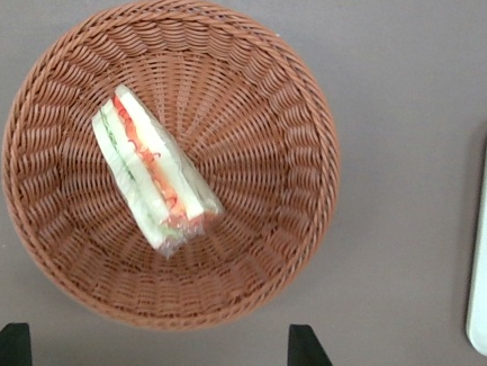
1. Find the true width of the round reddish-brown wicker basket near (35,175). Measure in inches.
About 11 in
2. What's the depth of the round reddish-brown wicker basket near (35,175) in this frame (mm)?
About 396 mm
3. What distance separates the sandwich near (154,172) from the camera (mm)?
About 330 mm
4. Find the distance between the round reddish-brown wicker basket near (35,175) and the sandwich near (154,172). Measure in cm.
About 13 cm
